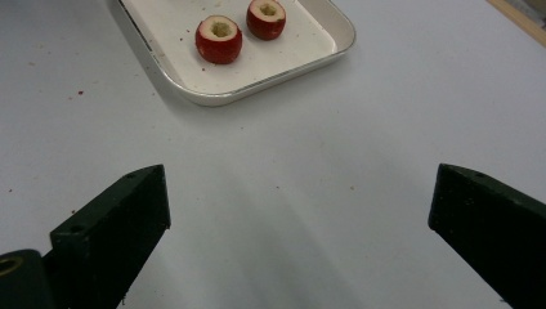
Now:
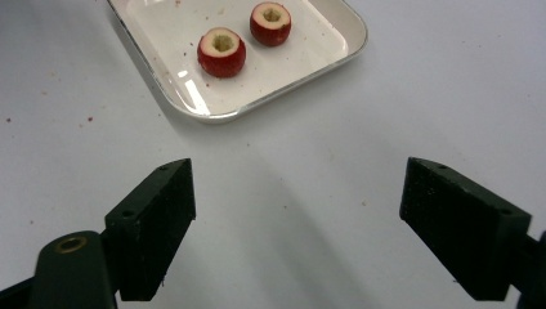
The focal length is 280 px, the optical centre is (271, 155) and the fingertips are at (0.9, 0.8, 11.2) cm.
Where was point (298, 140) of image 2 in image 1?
[289, 128]
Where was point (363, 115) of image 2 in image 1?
[351, 108]
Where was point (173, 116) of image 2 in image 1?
[167, 96]
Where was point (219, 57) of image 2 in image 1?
[218, 41]
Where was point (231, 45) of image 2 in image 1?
[228, 32]
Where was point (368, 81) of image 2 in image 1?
[355, 79]
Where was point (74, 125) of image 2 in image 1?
[62, 97]
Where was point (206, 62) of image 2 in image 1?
[204, 46]
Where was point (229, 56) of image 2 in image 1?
[227, 41]
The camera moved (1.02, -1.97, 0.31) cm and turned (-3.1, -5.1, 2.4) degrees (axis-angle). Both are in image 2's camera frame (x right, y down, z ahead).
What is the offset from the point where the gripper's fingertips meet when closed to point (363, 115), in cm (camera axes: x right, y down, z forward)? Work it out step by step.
Match in image 1: (351, 108)
Lens distortion: small
Without the rotation = (351, 108) rotated by (3.1, 5.1, -2.4) degrees = (377, 87)
Disparity in y = 87 - 115 = -28 px
Pixels from centre = 87 - 155 = -68 px
Depth = (focal length × move down - pixels from centre × move ahead) / disparity = (280 × (-1.97) - (-68) × 0.31) / (-28) = (-551.6 - (-21.08)) / (-28) = -530.52 / (-28) = 18.9 cm
Right of the camera = (x - centre x) × depth / focal length = (363 - 271) × 18.9 / 280 = 6.2 cm
Down from the camera = (y - centre y) × depth / focal length = (115 - 155) × 18.9 / 280 = -2.7 cm
From the fingertips = (right, down, depth) - fingertips = (6.2, -2.7, 18.9) - (0.9, 0.8, 11.2) = (5.3, -3.5, 7.7) cm
Between the fingers? no
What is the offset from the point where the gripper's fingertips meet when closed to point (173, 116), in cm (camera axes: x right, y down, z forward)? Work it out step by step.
Match in image 1: (167, 96)
Lens distortion: small
Without the rotation = (167, 96) rotated by (3.1, 5.1, -2.4) degrees = (191, 86)
Disparity in y = 86 - 116 = -30 px
Pixels from centre = 86 - 155 = -69 px
Depth = (focal length × move down - pixels from centre × move ahead) / disparity = (280 × (-1.97) - (-69) × 0.31) / (-30) = (-551.6 - (-21.39)) / (-30) = -530.21 / (-30) = 17.7 cm
Right of the camera = (x - centre x) × depth / focal length = (173 - 271) × 17.7 / 280 = -6.2 cm
Down from the camera = (y - centre y) × depth / focal length = (116 - 155) × 17.7 / 280 = -2.5 cm
From the fingertips = (right, down, depth) - fingertips = (-6.2, -2.5, 17.7) - (0.9, 0.8, 11.2) = (-7.1, -3.3, 6.5) cm
Between the fingers? no
